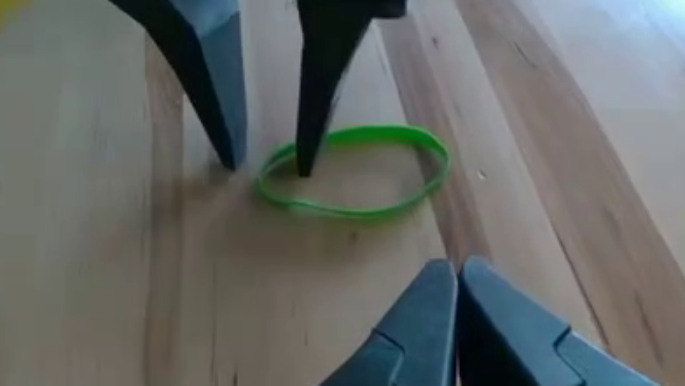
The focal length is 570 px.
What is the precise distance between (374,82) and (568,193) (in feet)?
0.308

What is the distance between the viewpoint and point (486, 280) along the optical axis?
9.2 cm

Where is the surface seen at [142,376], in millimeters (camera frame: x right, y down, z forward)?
(-56, 52, 168)

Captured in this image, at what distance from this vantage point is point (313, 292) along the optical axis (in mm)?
186

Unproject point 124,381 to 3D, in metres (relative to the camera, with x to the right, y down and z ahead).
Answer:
(-0.060, 0.053, 0.167)

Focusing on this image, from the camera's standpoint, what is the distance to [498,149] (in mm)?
228

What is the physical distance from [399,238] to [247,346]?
0.062 m

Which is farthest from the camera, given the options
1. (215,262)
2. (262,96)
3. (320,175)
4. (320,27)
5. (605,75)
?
(605,75)

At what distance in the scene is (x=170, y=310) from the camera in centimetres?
18.0

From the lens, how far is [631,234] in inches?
8.12

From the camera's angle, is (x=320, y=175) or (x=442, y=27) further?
(x=442, y=27)

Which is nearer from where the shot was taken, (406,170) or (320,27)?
(320,27)

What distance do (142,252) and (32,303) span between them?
33mm

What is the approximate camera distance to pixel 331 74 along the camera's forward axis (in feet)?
0.590

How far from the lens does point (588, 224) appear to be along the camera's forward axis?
8.18 inches

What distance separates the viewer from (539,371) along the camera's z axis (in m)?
0.062

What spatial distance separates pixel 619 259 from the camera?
19.9cm

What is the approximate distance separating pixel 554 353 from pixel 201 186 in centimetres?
16.2

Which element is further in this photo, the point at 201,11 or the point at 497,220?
the point at 497,220

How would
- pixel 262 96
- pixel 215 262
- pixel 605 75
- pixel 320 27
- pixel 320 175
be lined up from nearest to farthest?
1. pixel 320 27
2. pixel 215 262
3. pixel 320 175
4. pixel 262 96
5. pixel 605 75

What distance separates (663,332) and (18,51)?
26.8cm

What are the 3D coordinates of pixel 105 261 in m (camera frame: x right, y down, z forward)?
(-0.074, 0.021, 0.189)

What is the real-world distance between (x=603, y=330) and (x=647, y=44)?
173 millimetres
